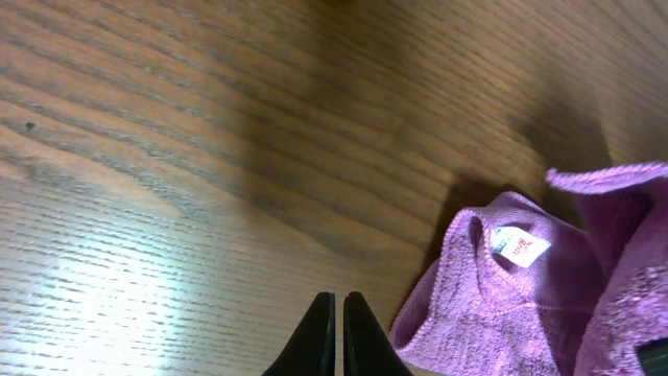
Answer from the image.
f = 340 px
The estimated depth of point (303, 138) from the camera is 16.9cm.
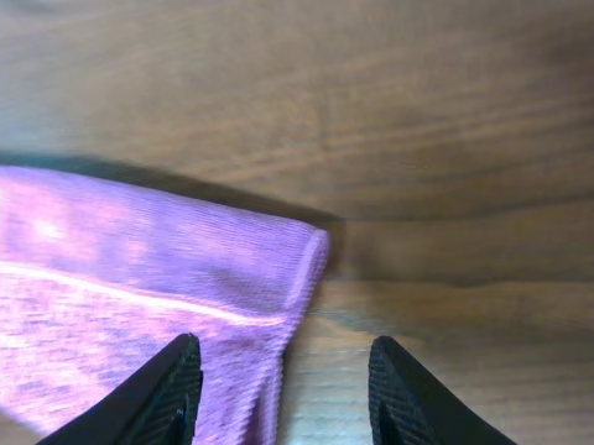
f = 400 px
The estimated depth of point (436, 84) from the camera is 16.8cm.
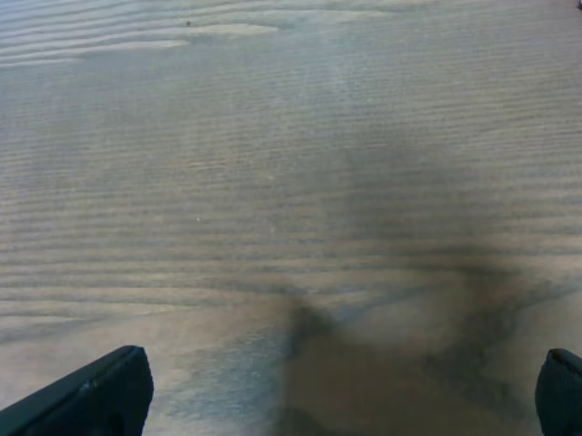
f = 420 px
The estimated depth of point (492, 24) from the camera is 23.9cm.
